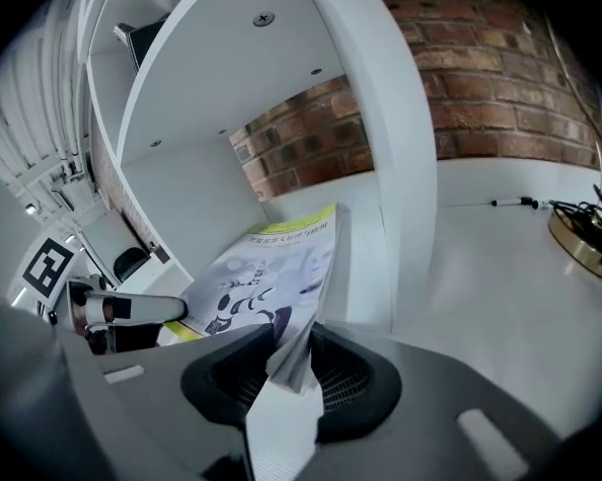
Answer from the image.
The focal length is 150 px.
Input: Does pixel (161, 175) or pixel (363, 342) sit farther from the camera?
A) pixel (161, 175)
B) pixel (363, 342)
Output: A
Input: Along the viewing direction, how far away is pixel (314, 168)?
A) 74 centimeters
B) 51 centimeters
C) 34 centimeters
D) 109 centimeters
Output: C
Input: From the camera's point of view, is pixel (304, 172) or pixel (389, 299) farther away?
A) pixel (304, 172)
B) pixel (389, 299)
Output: A
